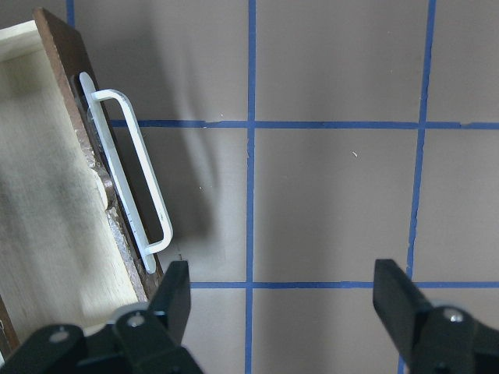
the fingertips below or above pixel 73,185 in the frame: Below.
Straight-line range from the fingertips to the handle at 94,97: 0.28 meters.
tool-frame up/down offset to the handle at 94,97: Up by 0.08 meters.
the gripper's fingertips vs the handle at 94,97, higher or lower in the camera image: Lower.
